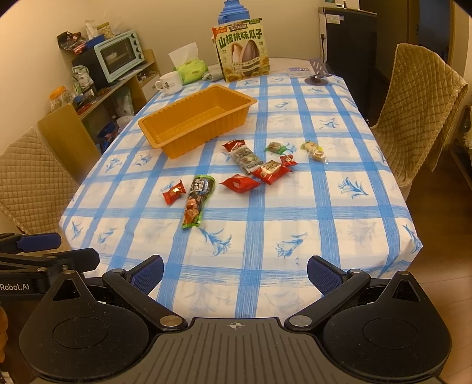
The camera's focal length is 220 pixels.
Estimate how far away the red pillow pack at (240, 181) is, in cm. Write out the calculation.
Real size ≈ 3.4 cm
Edges: (235, 192), (244, 175)
Apparent size = √((244 - 235)² + (192 - 175)²) = 19 px
Depth = focal length · real size / apparent size = 220 · 3.4 / 19 = 39.4 cm
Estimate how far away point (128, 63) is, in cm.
119.3
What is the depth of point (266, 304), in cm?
27.3
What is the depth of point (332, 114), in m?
0.53
